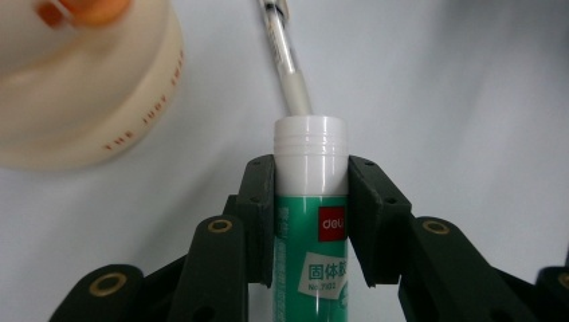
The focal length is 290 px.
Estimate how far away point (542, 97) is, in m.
0.18
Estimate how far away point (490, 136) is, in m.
0.17
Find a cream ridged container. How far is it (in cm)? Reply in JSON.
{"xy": [86, 93], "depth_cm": 8.2}
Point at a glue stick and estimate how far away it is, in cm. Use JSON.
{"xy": [310, 145], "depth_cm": 7.9}
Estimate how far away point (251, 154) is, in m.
0.14
